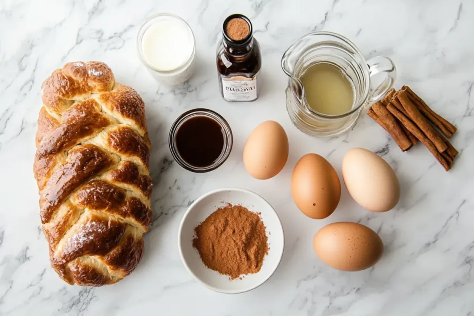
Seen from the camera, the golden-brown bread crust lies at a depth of 475 millimeters.
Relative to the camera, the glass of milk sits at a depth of 518 millimeters.
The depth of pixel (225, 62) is 478 millimeters.
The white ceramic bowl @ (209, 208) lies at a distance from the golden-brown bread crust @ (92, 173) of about 112 millimeters.
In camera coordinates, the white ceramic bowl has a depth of 529 millimeters.
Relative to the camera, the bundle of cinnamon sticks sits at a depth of 527 millimeters.
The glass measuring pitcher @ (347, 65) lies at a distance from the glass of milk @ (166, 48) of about 159 millimeters.
